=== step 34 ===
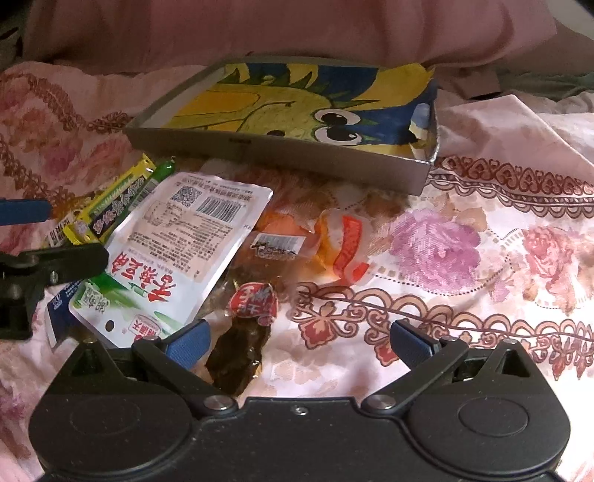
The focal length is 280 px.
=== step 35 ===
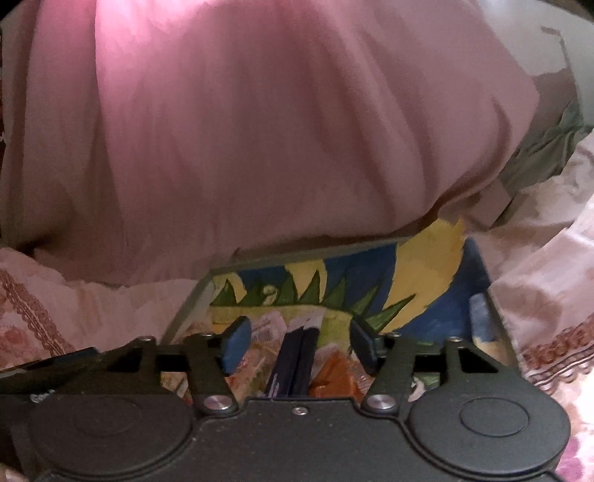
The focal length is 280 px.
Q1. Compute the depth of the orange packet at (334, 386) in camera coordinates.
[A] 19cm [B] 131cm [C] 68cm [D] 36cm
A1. [A] 19cm

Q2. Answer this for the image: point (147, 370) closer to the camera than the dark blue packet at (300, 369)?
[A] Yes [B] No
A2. [A] Yes

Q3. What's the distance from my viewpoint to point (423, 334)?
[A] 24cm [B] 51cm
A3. [A] 24cm

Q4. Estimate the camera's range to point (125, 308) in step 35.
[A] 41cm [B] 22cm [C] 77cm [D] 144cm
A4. [A] 41cm

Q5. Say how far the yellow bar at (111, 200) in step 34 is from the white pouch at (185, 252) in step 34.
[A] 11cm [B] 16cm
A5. [A] 11cm

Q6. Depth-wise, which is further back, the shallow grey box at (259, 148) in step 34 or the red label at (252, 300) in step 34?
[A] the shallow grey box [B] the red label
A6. [A] the shallow grey box

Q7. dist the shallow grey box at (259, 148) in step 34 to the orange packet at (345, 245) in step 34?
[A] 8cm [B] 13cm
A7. [B] 13cm

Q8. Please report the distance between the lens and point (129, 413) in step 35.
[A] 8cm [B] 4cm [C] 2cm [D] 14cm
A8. [B] 4cm

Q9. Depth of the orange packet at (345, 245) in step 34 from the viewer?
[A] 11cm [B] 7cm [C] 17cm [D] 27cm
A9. [C] 17cm

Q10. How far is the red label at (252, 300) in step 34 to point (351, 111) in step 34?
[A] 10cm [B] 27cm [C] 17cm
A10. [B] 27cm

